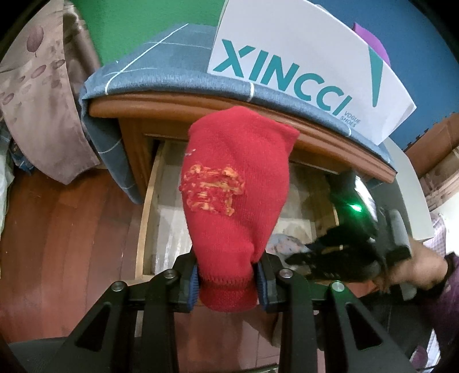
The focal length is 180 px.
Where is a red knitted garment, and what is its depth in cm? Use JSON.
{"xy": [237, 183], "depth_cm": 7.7}
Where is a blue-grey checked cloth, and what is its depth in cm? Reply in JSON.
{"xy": [171, 54], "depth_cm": 15.7}
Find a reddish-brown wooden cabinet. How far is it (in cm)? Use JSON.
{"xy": [129, 137], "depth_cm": 19.2}
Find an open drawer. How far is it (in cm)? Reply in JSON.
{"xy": [149, 207], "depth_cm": 23.3}
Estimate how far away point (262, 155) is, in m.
0.08
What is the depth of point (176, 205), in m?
0.31
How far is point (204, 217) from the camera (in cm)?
7.9
